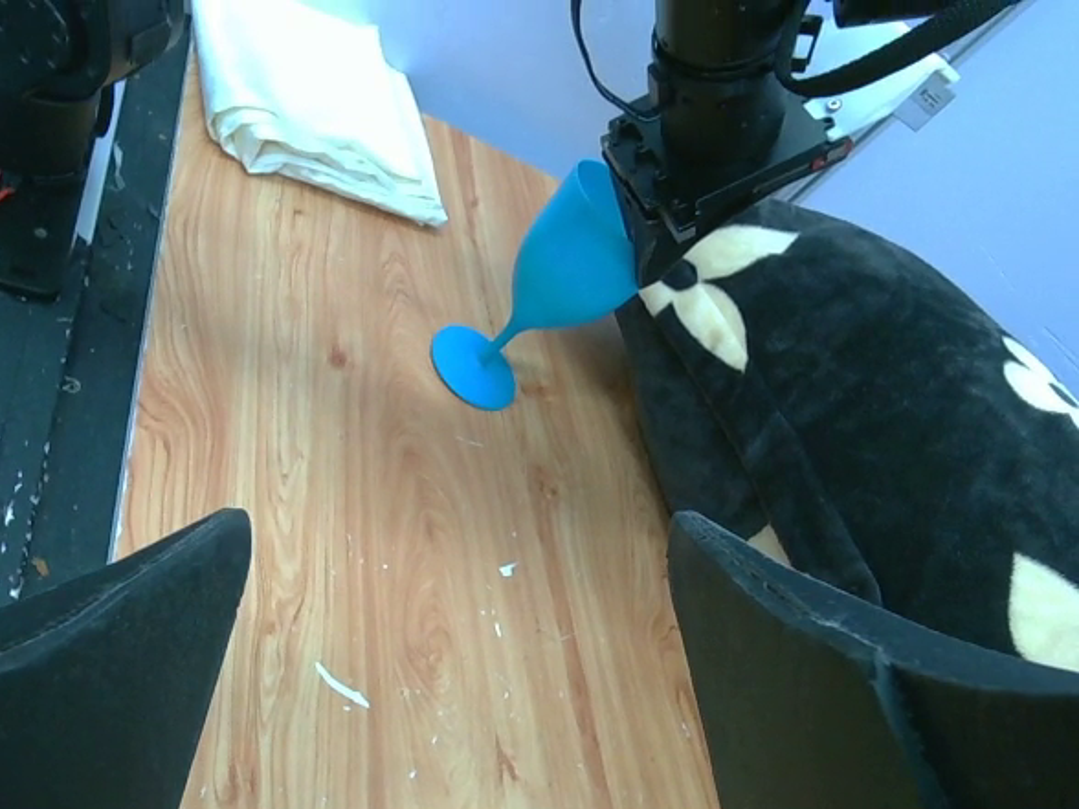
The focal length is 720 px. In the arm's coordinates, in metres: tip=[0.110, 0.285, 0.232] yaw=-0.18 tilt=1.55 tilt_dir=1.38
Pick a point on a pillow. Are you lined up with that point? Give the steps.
Pillow: pixel (835, 404)
Where the gripper would land if lowered straight down: (168, 765)
Error right in the image ~ 0.308 m
Error up in the image ~ 0.223 m
Image right, in the arm's axes = (cos(yaw), sin(yaw)) = (cos(-0.18), sin(-0.18)) = (0.984, -0.179)
Image up, in the arm's axes = (-sin(yaw), cos(yaw)) = (0.179, 0.984)
Move = error right * image right + error up * image up = 0.308 * (0.984, -0.179) + 0.223 * (0.179, 0.984) = (0.343, 0.164) m
Target = tip + move = (0.110, 0.285) + (0.343, 0.164) = (0.453, 0.449) m
Distance to move = sqrt(0.343**2 + 0.164**2) = 0.380 m
Lined up (within 0.02 m)? 0.380 >= 0.02, so no
